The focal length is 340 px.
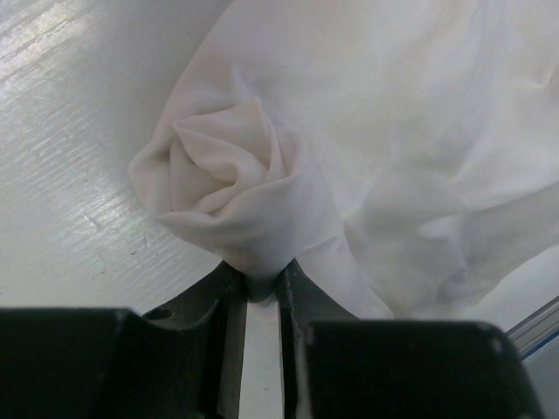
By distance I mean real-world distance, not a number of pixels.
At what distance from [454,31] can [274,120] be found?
0.091m

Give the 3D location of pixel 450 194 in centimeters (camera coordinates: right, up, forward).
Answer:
(10.2, 1.0, 20.2)

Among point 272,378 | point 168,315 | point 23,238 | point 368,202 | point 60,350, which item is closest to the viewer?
point 60,350

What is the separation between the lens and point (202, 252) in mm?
169

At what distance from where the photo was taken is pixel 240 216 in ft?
0.418

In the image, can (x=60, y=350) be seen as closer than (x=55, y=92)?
Yes

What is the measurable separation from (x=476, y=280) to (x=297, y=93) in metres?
0.202

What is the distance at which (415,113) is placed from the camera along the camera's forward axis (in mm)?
168

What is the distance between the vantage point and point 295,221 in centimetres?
14.9

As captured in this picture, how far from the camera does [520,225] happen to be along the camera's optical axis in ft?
0.780

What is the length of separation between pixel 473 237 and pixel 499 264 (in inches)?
1.68

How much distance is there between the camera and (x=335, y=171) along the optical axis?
170 millimetres

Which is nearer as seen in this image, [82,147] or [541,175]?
[82,147]

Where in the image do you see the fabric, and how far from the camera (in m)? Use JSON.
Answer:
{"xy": [224, 175], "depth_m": 0.146}

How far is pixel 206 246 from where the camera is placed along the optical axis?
13.9 cm

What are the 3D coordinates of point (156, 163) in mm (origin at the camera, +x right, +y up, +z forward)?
(-50, 20, 140)

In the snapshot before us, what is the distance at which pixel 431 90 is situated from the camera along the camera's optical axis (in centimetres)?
16.4

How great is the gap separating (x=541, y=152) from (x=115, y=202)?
0.246 meters
